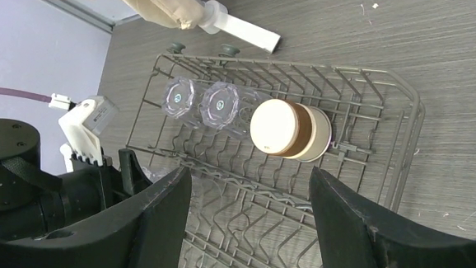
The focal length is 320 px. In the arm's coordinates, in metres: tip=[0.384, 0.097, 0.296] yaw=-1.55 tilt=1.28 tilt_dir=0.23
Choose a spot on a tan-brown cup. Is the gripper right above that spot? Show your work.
Tan-brown cup: at (291, 130)
Spot straight below the gripper: (391, 220)
Error right in the image ≈ -0.074 m
Error up in the image ≈ 0.095 m
Image right, in the arm's axes = (cos(yaw), sin(yaw)) = (cos(-1.55), sin(-1.55)) = (0.021, -1.000)
Image up, in the arm's axes = (-sin(yaw), cos(yaw)) = (1.000, 0.021)
Move = error right · image right + error up · image up = -0.074 · (0.021, -1.000) + 0.095 · (1.000, 0.021) = (0.093, 0.076) m
Goal = tip + move = (0.384, 0.097) + (0.093, 0.076) = (0.477, 0.173) m
Distance to move = √(0.093² + 0.076²) = 0.120 m
Lined up (within 0.02 m)? 0.120 ≥ 0.02, so no
